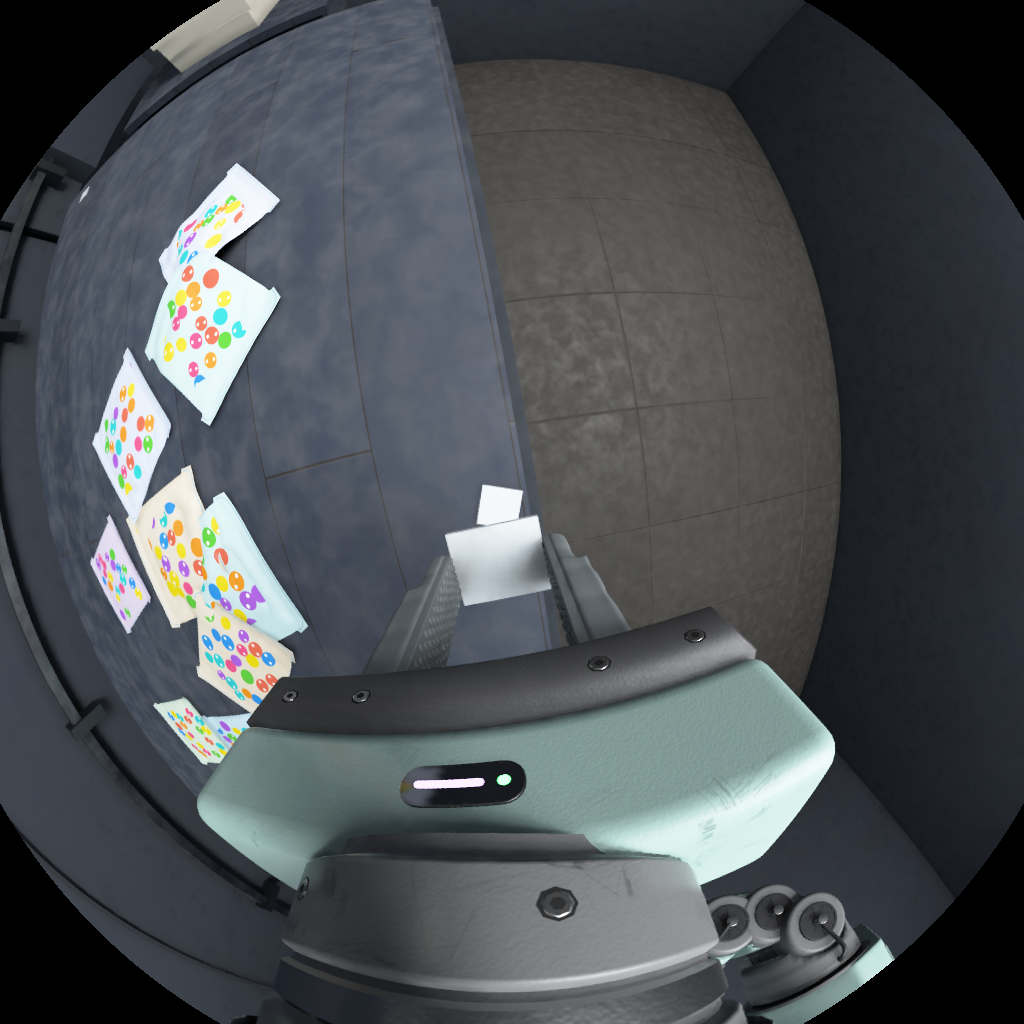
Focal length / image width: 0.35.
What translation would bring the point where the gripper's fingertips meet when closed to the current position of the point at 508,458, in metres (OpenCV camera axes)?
(0.003, -0.073, 0.110)

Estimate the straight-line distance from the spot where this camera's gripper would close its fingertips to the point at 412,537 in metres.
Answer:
0.15

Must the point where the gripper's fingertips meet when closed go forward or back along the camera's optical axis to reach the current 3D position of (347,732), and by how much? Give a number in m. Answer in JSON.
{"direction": "back", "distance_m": 0.129}

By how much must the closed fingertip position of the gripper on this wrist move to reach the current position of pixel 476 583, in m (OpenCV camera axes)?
(-0.013, 0.009, -0.001)

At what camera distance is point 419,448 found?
28.8 centimetres

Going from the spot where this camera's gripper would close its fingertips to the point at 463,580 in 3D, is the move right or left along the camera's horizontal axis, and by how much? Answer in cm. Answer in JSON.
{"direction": "left", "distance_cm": 1.9}

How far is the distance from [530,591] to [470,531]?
45 millimetres

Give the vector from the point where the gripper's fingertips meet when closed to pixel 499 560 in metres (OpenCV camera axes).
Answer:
(-0.001, -0.004, -0.003)

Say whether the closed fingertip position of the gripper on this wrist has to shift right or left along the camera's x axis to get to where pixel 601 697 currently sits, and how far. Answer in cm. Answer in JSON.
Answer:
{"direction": "right", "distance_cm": 2.1}

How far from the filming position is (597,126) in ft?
2.57

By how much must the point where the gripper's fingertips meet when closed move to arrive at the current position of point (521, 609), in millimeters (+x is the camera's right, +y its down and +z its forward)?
(15, 63, 142)

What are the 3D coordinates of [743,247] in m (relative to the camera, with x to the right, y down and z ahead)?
(0.926, -1.058, 0.923)

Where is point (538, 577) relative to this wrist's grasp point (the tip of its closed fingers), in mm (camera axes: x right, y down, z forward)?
(20, 6, 0)

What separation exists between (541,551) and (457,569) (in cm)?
4.4

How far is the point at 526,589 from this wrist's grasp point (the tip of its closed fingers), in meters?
0.02

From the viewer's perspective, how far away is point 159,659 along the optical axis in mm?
333

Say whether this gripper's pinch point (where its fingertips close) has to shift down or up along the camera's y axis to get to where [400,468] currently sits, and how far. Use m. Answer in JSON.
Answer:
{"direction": "up", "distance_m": 0.066}

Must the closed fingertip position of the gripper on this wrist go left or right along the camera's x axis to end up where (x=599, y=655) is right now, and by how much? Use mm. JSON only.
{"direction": "right", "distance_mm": 23}

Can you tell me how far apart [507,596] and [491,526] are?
39 mm

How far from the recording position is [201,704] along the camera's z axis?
1.157 ft
